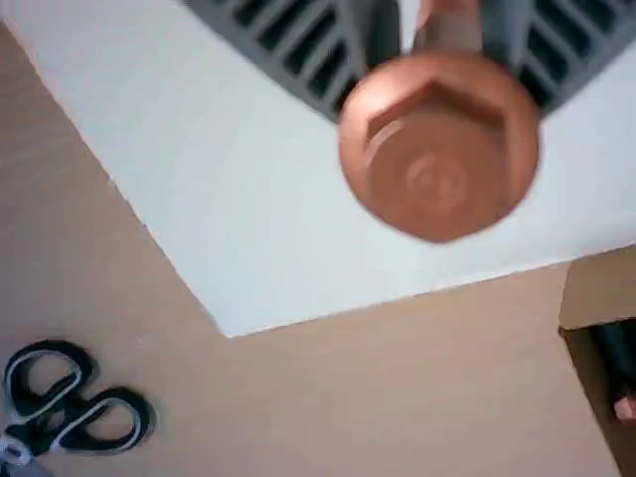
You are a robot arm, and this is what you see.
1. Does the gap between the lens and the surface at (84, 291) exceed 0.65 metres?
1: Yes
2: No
2
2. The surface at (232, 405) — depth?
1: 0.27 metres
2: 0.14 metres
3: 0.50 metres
1
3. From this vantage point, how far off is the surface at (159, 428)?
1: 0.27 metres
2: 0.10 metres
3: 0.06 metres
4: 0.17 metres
1
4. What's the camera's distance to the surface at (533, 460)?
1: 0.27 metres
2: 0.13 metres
1
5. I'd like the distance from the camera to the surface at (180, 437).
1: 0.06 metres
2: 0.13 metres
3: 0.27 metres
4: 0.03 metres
3
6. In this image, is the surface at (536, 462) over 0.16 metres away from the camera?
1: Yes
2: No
1
